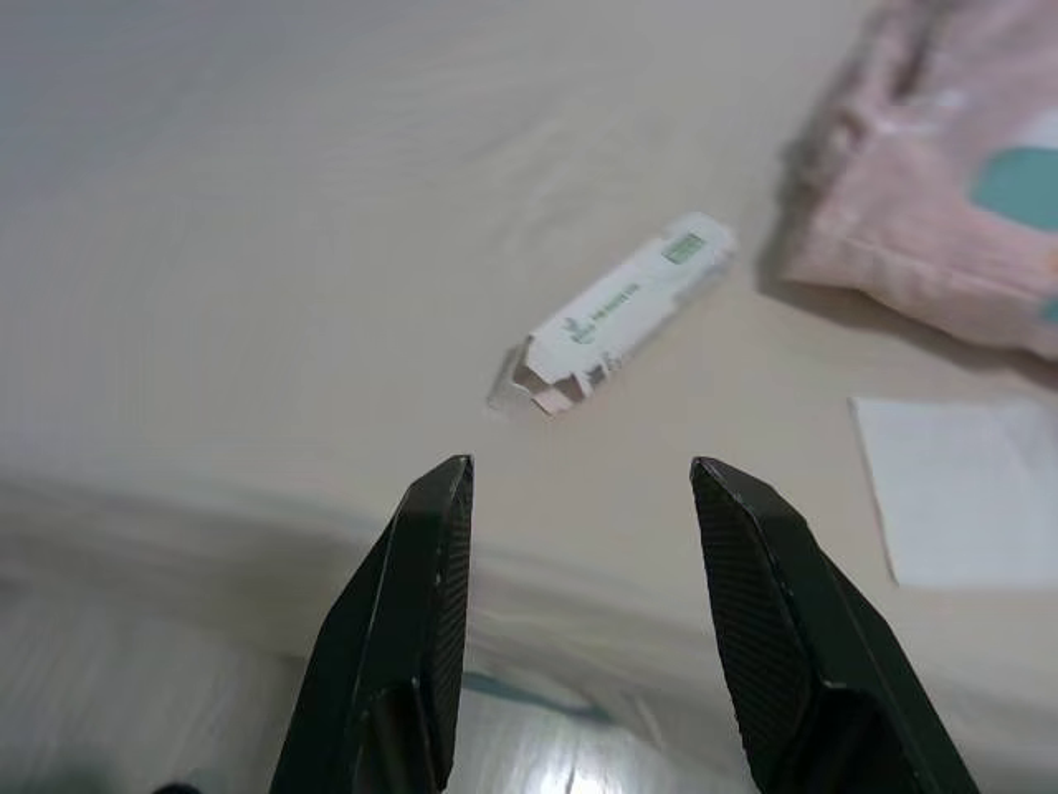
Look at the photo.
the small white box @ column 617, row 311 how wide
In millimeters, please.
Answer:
42 millimeters
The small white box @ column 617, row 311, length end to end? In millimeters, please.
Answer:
162 millimeters
